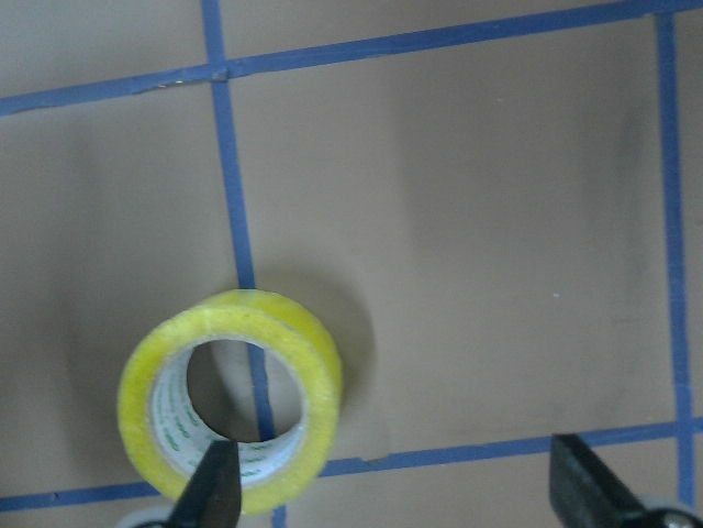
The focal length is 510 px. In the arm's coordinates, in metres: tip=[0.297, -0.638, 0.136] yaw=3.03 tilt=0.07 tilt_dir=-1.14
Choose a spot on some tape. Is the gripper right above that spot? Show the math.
Tape: pixel (167, 439)
Spot straight below the gripper: (384, 351)
Offset right in the image: about -0.115 m
Offset up in the image: about -0.038 m
Image right, in the arm's axes = (cos(yaw), sin(yaw)) = (cos(3.03), sin(3.03)) = (-0.994, 0.111)
Image up, in the arm's axes = (-sin(yaw), cos(yaw)) = (-0.111, -0.994)
Move = offset right * image right + offset up * image up = -0.115 * (-0.994, 0.111) + (-0.038) * (-0.111, -0.994) = (0.119, 0.025) m
Target = tip + move = (0.297, -0.638) + (0.119, 0.025) = (0.416, -0.613) m
Length of the move = sqrt(0.119^2 + 0.025^2) = 0.122 m
Lined up (within 0.02 m)? 0.122 >= 0.02, so no
